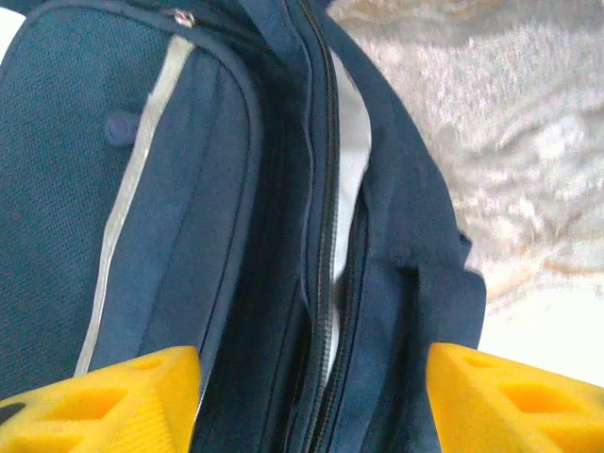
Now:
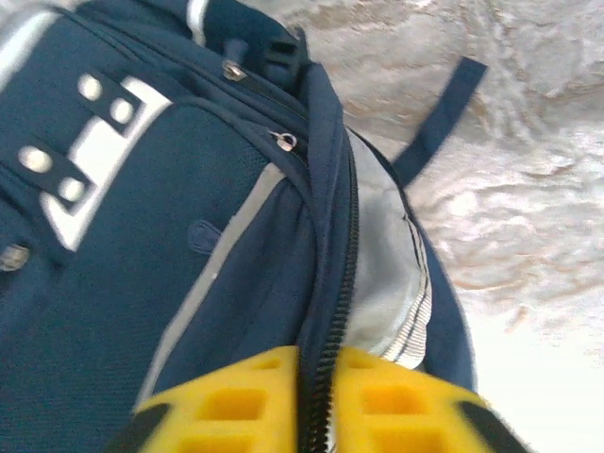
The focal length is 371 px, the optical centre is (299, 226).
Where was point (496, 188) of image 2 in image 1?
out of view
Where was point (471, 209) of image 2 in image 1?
[577, 143]
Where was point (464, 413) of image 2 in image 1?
on the gripper
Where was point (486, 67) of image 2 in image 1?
out of view
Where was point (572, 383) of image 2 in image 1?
out of view
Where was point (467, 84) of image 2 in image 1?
out of view
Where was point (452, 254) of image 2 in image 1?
[543, 220]
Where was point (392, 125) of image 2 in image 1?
[438, 24]
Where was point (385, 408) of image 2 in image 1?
on the gripper
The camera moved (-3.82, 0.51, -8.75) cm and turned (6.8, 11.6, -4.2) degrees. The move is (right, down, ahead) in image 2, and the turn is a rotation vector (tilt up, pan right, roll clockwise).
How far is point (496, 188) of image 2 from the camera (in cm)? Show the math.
Match in image 1: out of view, so can't triangulate
Depth ≈ 29.0 cm
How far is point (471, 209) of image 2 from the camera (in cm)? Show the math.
Match in image 1: (577, 143)
Lens distortion: small
With the camera's turn undone = (577, 143) rotated by (-6.8, -11.6, 4.2) degrees = (474, 210)
Disparity in x = 474 − 471 = 3 px, too small to triangulate
Depth ≈ 28.8 cm
